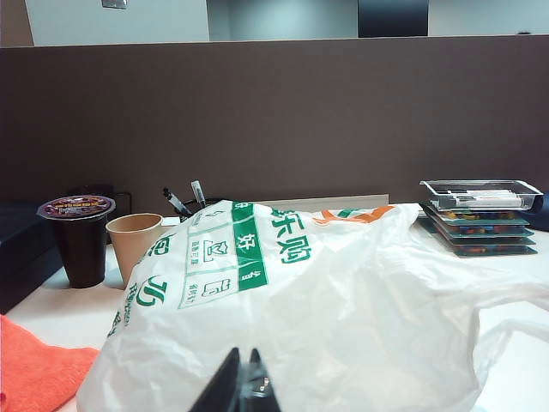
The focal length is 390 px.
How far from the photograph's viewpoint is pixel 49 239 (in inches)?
23.12

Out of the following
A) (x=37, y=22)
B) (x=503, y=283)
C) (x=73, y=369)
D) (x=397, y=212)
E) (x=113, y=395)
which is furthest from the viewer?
(x=37, y=22)

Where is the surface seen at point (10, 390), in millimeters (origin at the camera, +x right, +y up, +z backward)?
(-249, -169, -356)

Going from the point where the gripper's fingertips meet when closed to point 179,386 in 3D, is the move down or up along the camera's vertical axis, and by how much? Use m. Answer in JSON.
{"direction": "down", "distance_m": 0.072}

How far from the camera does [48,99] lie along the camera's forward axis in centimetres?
68.8

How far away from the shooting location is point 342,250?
0.299 meters

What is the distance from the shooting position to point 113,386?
0.824 feet

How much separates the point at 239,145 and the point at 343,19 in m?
4.649

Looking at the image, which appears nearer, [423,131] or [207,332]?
[207,332]

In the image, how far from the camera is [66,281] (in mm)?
579

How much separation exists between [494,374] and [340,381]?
7.69 inches

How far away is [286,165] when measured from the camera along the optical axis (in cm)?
76.7

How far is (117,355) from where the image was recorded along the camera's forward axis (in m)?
0.265

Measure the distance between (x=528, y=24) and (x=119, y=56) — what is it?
4958 millimetres

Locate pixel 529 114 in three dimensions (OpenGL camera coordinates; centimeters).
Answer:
(49.2, 18.3, -77.6)

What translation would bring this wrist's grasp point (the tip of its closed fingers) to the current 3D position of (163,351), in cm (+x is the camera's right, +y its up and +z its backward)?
(-6.7, -5.6, -15.9)

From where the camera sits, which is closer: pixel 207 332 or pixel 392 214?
pixel 207 332

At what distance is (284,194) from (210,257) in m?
0.469

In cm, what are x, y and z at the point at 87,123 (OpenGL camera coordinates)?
(-35.2, 15.1, -70.7)

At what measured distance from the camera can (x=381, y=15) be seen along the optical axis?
3.493 meters

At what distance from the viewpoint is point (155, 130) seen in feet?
2.370

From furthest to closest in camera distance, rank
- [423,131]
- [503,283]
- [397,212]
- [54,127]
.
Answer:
[423,131] > [54,127] > [397,212] > [503,283]

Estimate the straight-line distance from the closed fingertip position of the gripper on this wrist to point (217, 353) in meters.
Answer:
0.164

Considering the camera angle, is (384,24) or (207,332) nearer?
(207,332)

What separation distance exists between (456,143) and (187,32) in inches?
73.22

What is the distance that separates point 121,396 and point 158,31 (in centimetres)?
217.8

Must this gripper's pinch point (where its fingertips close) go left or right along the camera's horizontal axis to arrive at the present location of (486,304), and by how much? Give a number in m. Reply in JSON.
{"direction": "right", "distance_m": 0.125}
